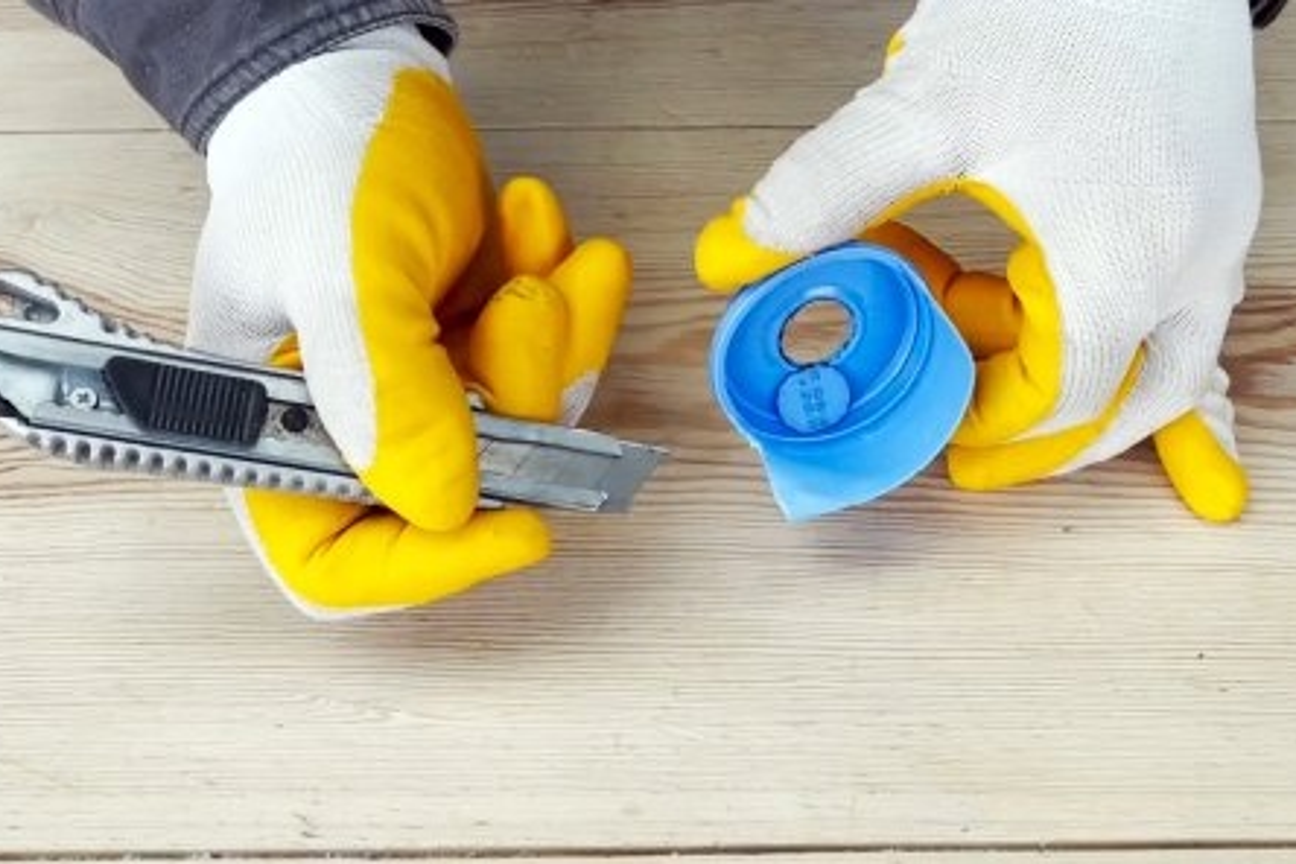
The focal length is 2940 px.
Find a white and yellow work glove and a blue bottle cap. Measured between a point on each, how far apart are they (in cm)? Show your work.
White and yellow work glove: at (392, 313), depth ≈ 72.4 cm
Blue bottle cap: at (845, 389), depth ≈ 76.4 cm
Gap across the image ≈ 11.3 cm
Depth gap = 76.4 − 72.4 = 4.0 cm
Distance = √(gap across the image² + depth gap²) = √(11.3² + 4.0²) = 12.0 cm
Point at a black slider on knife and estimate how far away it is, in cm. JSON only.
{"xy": [188, 401], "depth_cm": 70.8}
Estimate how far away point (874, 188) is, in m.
0.740
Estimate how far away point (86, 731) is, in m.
0.769
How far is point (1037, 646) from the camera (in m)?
0.784
